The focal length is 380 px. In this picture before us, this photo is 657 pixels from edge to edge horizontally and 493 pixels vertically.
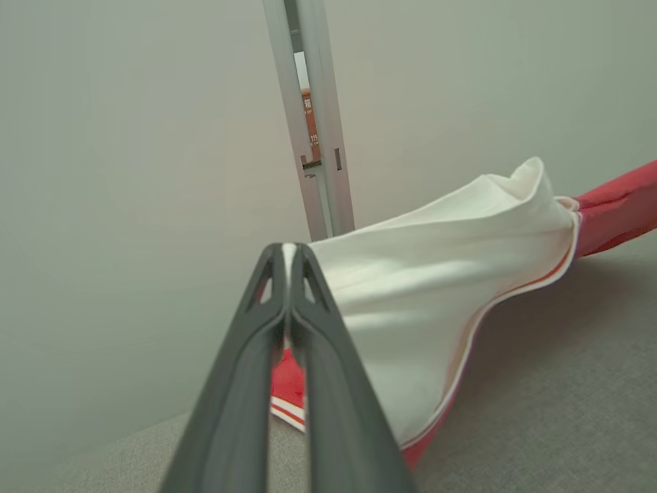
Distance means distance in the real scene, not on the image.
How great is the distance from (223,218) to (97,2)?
1.054 feet

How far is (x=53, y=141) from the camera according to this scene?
430 mm

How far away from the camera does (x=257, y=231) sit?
589 millimetres

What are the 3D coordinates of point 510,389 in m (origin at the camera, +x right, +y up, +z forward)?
(0.132, -0.104, 0.294)

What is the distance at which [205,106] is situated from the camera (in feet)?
1.636

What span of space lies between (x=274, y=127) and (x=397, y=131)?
20.8 centimetres

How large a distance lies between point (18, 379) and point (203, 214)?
0.376 meters

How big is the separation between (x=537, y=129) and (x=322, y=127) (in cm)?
44.8

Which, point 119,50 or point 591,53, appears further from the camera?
point 591,53

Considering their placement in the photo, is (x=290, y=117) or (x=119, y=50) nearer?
(x=119, y=50)

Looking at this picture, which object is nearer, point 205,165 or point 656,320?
point 656,320

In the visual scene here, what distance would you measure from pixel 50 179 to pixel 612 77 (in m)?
1.039

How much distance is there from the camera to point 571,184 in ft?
2.801

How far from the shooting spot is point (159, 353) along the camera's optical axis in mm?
582

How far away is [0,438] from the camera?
0.512 meters

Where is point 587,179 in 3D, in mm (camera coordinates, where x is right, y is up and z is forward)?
(555, 145, 872)

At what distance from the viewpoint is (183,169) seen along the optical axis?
1.675 ft

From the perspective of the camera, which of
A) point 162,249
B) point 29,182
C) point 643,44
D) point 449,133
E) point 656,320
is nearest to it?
point 656,320

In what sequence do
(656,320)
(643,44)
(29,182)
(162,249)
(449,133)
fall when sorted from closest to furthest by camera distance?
1. (656,320)
2. (29,182)
3. (162,249)
4. (449,133)
5. (643,44)

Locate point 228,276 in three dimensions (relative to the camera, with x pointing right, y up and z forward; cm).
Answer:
(-16.1, -4.8, 59.1)

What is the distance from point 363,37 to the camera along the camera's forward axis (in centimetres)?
55.8

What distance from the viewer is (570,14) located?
712 millimetres

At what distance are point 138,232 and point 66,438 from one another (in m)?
0.375
